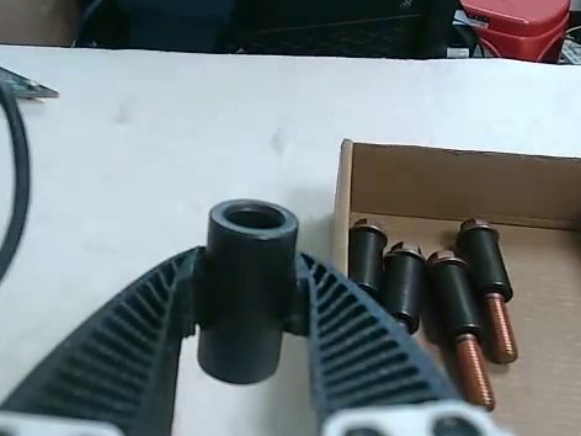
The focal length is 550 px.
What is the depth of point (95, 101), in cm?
40.5
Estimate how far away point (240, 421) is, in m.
0.220
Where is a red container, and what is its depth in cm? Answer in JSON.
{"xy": [513, 6], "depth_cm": 128.0}
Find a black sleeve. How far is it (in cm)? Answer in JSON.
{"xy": [249, 283], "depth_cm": 12.2}
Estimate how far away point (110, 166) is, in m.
0.345
